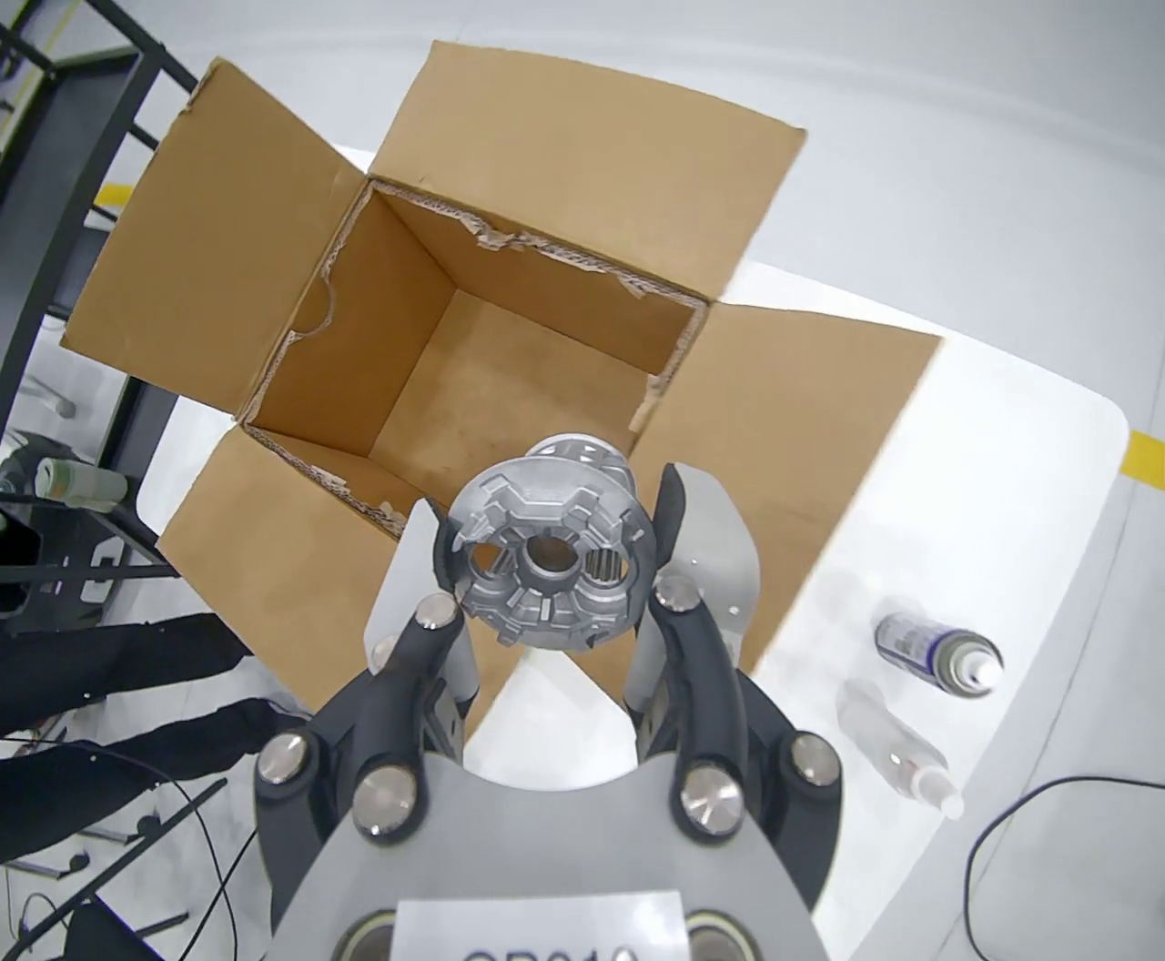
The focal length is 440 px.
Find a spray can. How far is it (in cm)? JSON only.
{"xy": [936, 651], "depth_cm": 27.8}
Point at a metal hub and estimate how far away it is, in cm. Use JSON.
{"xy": [551, 564], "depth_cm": 11.9}
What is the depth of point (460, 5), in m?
1.39
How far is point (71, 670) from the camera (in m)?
0.78
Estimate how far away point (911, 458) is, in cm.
36.6
